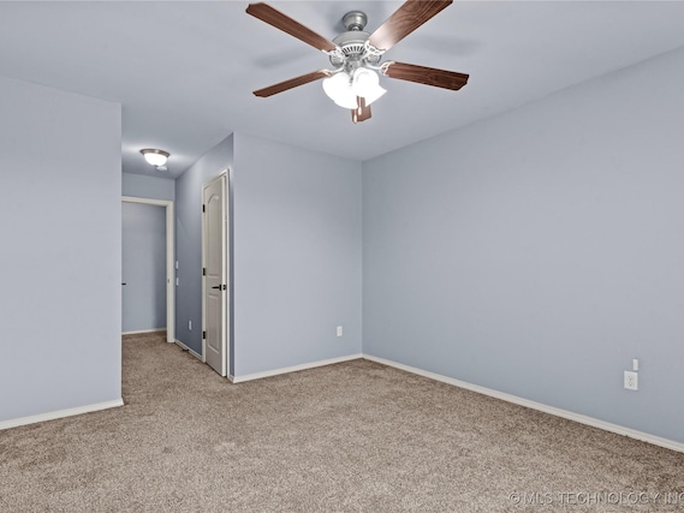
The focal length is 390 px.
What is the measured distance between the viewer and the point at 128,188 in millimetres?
5542

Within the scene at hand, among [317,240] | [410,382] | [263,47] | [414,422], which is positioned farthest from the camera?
[317,240]

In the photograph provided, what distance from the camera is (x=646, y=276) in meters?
2.53

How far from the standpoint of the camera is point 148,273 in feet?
22.0

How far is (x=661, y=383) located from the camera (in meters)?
2.45

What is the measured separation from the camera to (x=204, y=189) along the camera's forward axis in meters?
4.66

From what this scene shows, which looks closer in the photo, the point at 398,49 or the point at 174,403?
the point at 398,49

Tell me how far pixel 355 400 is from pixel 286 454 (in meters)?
1.06

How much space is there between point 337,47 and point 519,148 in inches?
78.2

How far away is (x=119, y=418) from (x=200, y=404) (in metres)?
0.59

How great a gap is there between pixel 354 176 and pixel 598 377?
3.32 meters

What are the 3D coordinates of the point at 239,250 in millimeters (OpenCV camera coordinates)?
(-1037, -61, 3917)

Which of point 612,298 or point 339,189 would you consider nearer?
point 612,298

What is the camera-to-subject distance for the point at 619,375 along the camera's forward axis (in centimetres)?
264

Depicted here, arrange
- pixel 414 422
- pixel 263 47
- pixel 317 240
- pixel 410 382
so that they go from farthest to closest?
pixel 317 240 → pixel 410 382 → pixel 414 422 → pixel 263 47

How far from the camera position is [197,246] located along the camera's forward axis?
493 centimetres

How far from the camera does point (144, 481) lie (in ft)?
6.84

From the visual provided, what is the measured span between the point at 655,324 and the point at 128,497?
324 centimetres

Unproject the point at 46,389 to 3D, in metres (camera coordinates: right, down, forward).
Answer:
(-2.21, 1.00, 2.89)

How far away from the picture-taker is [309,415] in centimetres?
301

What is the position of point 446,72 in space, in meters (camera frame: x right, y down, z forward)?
(0.55, -0.96, 2.02)

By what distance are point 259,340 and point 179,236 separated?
2.53m
